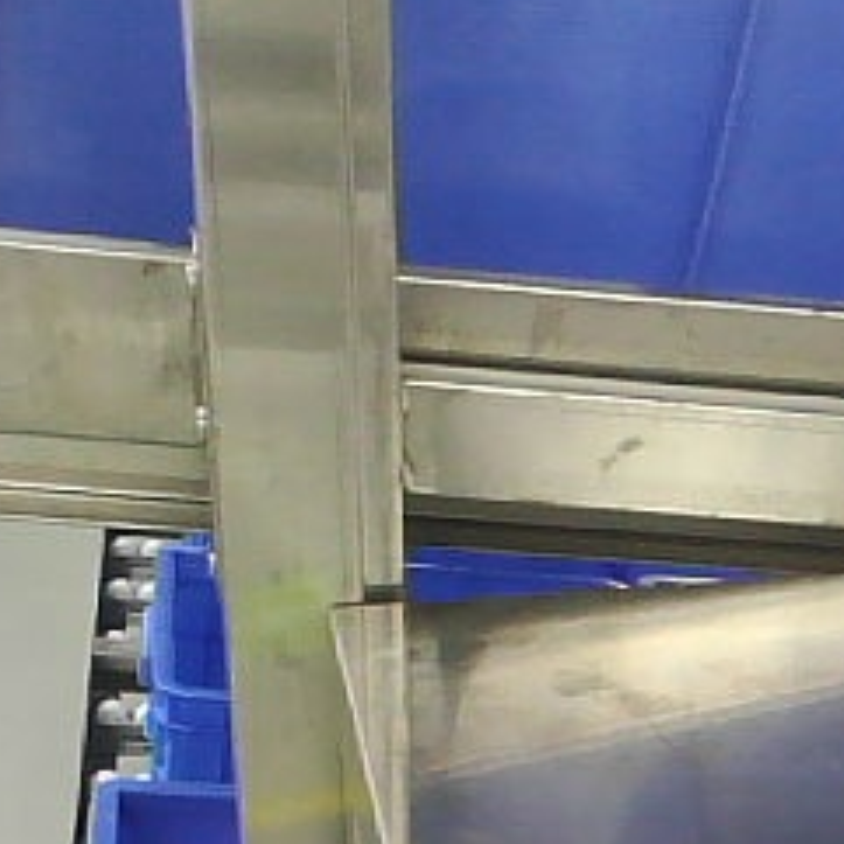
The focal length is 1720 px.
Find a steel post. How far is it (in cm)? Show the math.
Position in the image: (299, 334)
Endpoints: (215, 469), (397, 463)
Size in pixels = √((397 - 215)² + (469 - 463)²) = 182 px
Actual size ≈ 6.0 cm
Distance from the camera = focal length × actual size / size in pixels = 1720 × 6.0 / 182 = 56.7 cm
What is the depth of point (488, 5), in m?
0.643
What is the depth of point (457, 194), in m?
0.666
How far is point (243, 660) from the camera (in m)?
0.585
